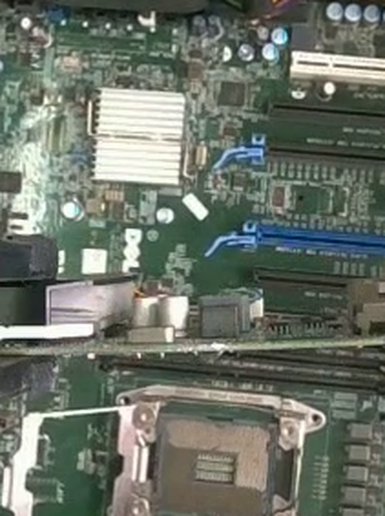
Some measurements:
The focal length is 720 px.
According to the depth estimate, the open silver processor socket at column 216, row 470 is 35.0 cm from the camera.
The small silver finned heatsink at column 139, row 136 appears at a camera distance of 35.1 cm.
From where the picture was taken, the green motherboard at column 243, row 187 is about 34.9 cm away.
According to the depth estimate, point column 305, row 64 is 33.4 cm from the camera.
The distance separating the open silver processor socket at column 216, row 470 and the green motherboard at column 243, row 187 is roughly 13.9 cm.
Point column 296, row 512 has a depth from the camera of 34.7 cm.
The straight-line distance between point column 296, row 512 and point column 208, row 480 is 4.6 cm.
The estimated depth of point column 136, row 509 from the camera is 35.2 cm.
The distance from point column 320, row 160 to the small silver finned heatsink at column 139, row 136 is 8.8 cm.
